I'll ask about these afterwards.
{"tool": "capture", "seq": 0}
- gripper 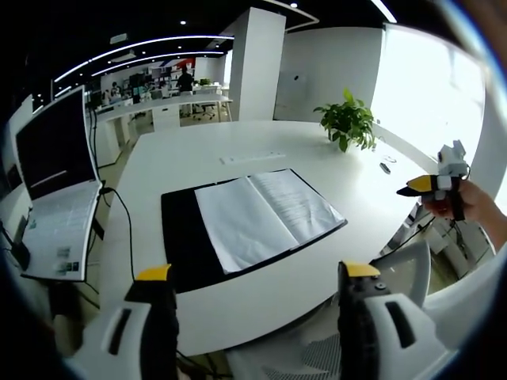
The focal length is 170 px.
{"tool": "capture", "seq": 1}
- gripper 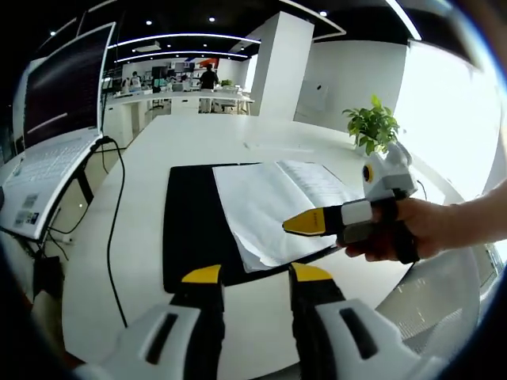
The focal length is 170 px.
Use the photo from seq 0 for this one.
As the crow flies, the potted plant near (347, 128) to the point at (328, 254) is 73.7 centimeters.
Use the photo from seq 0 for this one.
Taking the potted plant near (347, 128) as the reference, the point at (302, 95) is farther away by 215.1 centimeters.
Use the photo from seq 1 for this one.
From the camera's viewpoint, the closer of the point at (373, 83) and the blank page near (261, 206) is the blank page near (261, 206).
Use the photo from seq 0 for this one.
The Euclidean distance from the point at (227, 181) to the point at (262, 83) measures 281.5 centimeters.
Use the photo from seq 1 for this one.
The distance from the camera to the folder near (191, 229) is 25.3 centimeters.
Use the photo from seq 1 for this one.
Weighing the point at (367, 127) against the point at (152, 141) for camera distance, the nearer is the point at (152, 141).
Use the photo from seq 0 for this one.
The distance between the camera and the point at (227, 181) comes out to 56.1 centimeters.
